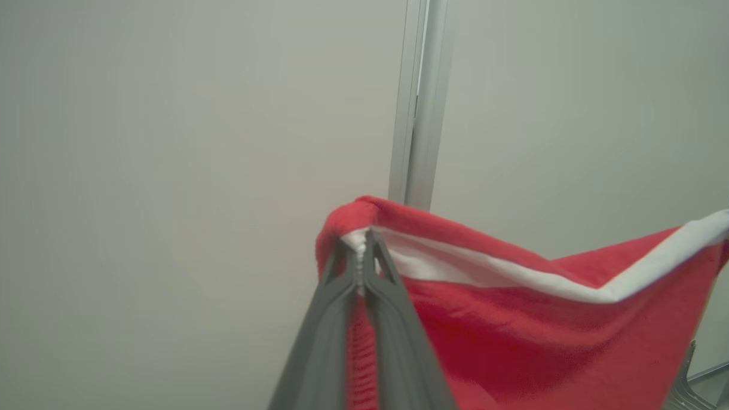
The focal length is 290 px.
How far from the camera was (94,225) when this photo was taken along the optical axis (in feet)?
0.934

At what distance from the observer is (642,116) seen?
1.761 ft

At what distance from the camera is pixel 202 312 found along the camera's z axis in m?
0.342

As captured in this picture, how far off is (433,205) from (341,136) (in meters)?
0.170

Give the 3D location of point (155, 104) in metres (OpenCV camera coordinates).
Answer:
(-0.205, -0.098, 0.282)

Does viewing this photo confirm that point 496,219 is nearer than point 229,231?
No

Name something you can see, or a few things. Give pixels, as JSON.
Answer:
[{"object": "red garment", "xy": [519, 330]}, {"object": "white band", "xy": [490, 274]}]

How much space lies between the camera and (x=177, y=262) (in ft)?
1.053

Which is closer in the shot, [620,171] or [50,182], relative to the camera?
[50,182]

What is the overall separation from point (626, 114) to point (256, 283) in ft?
2.242

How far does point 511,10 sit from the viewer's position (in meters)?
0.397

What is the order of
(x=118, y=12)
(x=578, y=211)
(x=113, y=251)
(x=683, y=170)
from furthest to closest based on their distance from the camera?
1. (x=683, y=170)
2. (x=578, y=211)
3. (x=113, y=251)
4. (x=118, y=12)

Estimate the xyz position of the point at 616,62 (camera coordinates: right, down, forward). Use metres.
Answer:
(0.433, -0.244, 0.482)

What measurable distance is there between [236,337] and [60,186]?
244 millimetres

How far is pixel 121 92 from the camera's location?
269 mm

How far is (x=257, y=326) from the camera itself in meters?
0.371

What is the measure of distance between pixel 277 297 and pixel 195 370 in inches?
5.08

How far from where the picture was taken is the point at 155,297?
320mm
